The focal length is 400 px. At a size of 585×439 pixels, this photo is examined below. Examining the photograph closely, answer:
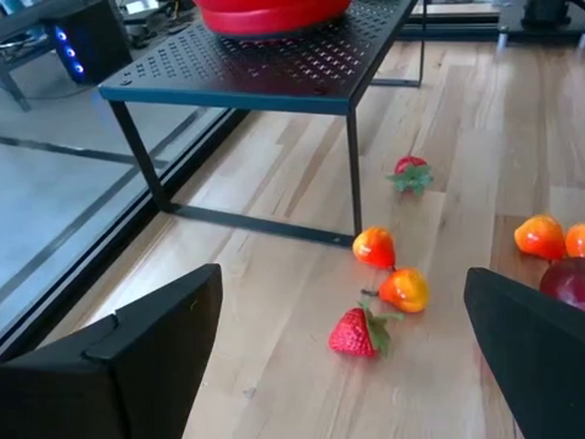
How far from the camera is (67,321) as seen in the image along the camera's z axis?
33.2 cm

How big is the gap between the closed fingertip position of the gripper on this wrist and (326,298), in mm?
201

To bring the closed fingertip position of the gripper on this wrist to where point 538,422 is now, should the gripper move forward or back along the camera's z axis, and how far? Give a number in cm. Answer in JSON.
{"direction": "back", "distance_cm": 3.2}

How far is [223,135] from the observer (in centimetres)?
51.0

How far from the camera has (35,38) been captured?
311.1 cm

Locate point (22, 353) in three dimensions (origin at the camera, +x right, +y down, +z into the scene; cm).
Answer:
(-20.7, 10.3, 31.1)

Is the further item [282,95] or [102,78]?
[102,78]

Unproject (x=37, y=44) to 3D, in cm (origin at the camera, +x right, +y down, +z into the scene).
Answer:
(-194.6, -133.6, 309.3)

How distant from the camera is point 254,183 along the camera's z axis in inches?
16.98

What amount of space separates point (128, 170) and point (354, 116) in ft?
6.666

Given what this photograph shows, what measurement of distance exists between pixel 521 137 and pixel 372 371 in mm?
314

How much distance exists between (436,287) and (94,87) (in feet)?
10.891

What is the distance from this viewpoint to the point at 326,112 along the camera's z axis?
0.261 meters

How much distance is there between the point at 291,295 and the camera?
313 millimetres

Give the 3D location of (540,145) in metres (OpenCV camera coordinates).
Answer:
(0.259, -0.077, 0.398)

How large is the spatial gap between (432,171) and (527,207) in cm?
9.6

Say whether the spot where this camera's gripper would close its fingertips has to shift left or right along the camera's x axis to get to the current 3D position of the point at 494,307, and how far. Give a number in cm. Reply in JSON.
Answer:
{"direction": "right", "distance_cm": 3.2}

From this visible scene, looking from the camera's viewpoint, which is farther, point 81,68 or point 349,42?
point 81,68

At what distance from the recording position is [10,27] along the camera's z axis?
272.6cm

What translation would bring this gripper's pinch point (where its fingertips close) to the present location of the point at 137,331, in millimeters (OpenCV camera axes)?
(-43, 0, -39)

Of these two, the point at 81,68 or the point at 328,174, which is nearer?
the point at 328,174

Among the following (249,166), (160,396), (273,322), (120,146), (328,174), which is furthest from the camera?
(120,146)

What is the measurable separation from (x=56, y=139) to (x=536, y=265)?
2773mm

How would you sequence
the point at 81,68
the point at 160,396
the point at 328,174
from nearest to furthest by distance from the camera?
the point at 160,396 → the point at 328,174 → the point at 81,68

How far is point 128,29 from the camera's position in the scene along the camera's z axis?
3.494 meters

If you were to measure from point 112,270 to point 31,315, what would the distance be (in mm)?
70

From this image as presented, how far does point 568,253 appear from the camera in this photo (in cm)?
28.3
